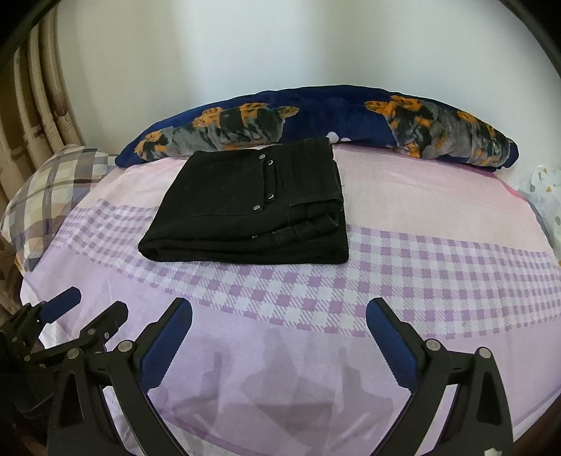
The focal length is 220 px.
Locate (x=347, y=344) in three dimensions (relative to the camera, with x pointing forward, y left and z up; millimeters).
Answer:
(168, -60, -94)

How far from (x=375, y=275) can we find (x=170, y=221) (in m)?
0.26

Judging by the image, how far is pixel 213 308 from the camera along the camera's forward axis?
0.21 metres

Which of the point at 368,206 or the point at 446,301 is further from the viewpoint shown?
the point at 368,206

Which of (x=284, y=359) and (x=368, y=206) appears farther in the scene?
(x=368, y=206)

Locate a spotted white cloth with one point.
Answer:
(547, 195)

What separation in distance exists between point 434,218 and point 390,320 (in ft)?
0.85

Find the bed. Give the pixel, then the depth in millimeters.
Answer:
(455, 245), 220 millimeters

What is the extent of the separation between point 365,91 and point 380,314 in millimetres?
435

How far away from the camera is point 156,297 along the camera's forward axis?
0.709 feet

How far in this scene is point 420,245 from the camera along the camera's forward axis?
23.0 cm

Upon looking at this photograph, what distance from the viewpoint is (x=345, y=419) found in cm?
12.1

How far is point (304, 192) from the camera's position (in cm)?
25.0

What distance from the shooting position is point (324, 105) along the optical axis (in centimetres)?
35.7

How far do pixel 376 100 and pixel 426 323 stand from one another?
0.40 m

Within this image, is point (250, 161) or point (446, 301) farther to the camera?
point (250, 161)

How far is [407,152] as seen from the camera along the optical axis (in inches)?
15.02

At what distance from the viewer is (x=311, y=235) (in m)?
0.22

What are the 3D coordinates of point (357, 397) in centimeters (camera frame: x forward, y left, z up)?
(13.3, -6.4, -13.0)
